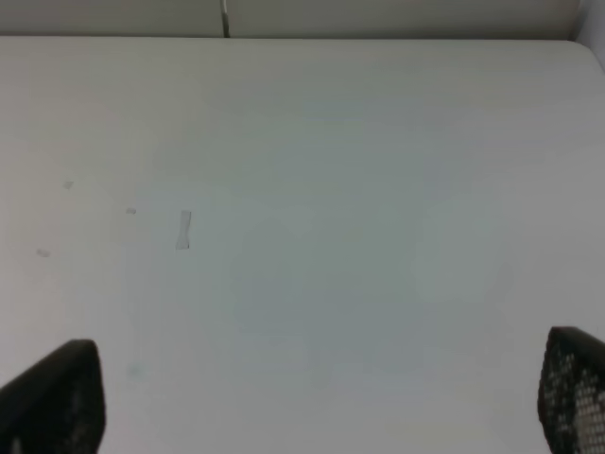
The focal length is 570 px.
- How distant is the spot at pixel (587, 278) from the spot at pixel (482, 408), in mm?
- 146 millimeters
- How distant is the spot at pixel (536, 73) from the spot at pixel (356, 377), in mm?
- 411 millimeters
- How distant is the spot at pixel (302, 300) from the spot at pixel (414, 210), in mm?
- 133 millimeters
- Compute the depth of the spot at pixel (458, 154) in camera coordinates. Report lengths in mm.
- 539 millimeters
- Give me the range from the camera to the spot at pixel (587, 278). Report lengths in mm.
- 451 millimeters
